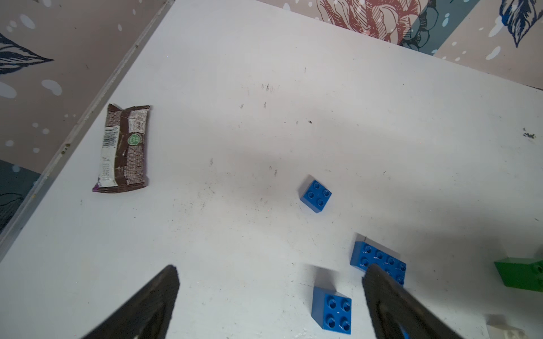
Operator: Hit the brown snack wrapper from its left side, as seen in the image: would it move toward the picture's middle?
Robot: yes
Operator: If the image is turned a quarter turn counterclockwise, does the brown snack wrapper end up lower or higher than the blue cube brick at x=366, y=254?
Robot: lower
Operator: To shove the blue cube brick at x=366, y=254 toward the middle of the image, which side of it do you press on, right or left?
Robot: right
